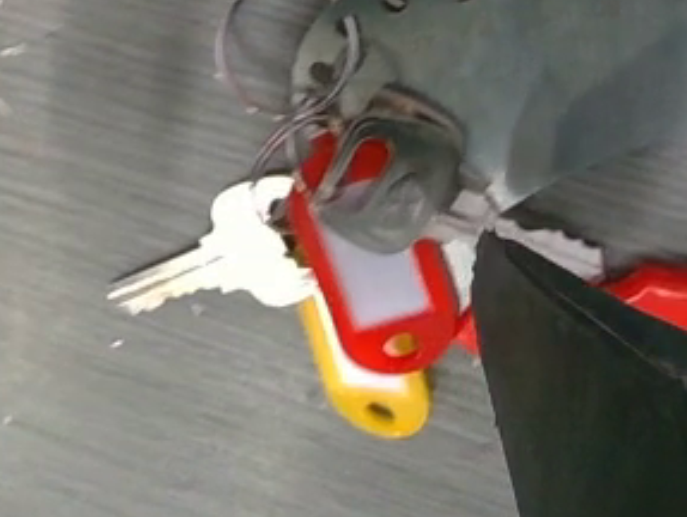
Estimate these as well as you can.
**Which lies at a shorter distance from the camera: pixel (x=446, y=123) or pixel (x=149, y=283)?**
That's pixel (x=446, y=123).

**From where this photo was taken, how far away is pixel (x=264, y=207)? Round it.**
It's 17 centimetres away.

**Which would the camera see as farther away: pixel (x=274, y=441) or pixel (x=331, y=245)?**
Pixel (x=274, y=441) is more distant.

